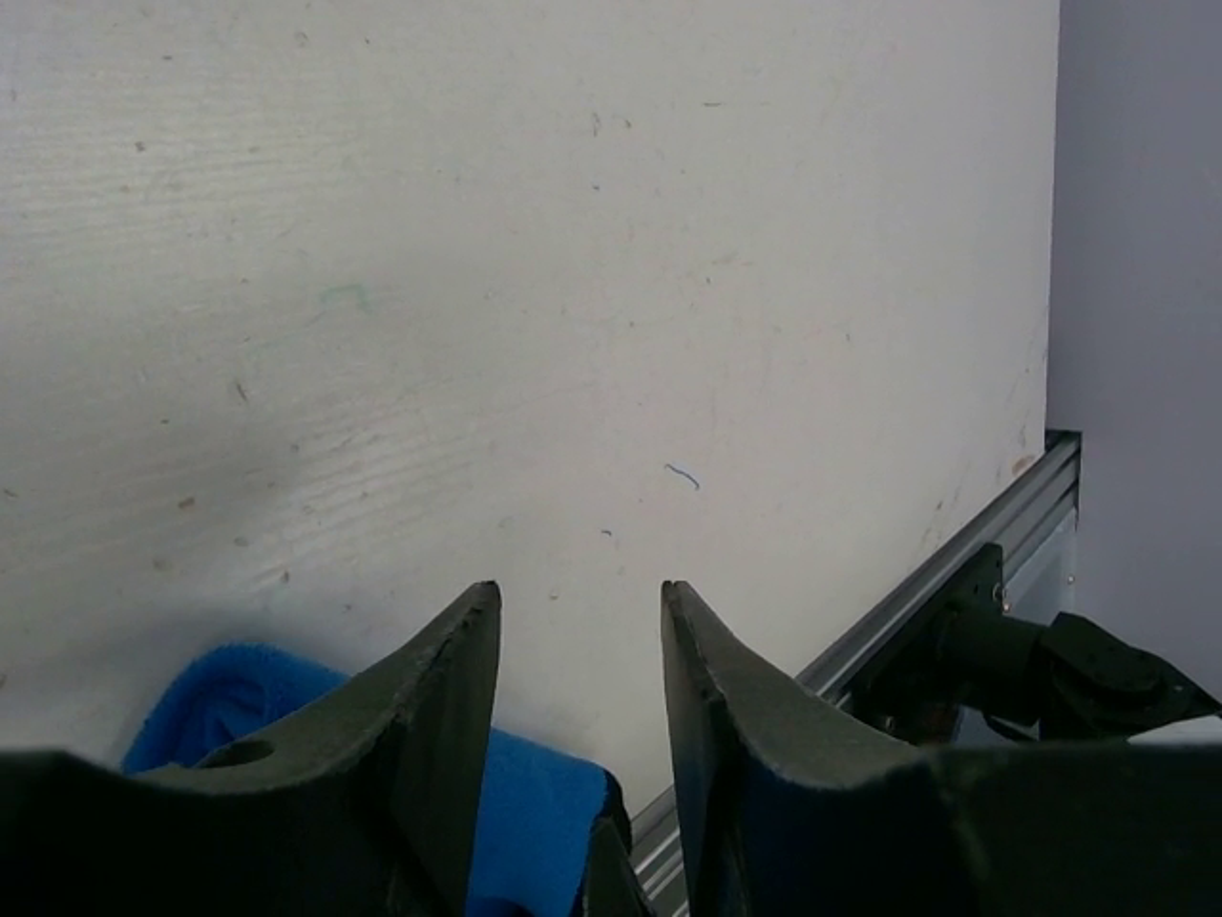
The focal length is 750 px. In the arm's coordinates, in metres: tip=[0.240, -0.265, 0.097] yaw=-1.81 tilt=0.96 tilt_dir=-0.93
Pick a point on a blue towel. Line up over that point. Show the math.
Blue towel: pixel (541, 797)
Where the gripper would land: (382, 511)
Gap right in the image ~ 0.032 m
Gap up in the image ~ -0.088 m
Image right, in the arm's axes = (cos(yaw), sin(yaw)) = (cos(-1.81), sin(-1.81)) = (-0.237, -0.972)
Image up, in the arm's axes = (-sin(yaw), cos(yaw)) = (0.972, -0.237)
Move = gap right * image right + gap up * image up = 0.032 * (-0.237, -0.972) + (-0.088) * (0.972, -0.237) = (-0.093, -0.010) m
Goal = tip + move = (0.240, -0.265) + (-0.093, -0.010) = (0.147, -0.275) m
Length of the move = sqrt((-0.093)**2 + (-0.010)**2) = 0.094 m
Lined up before the move (within 0.02 m)? 0.094 >= 0.02, so no
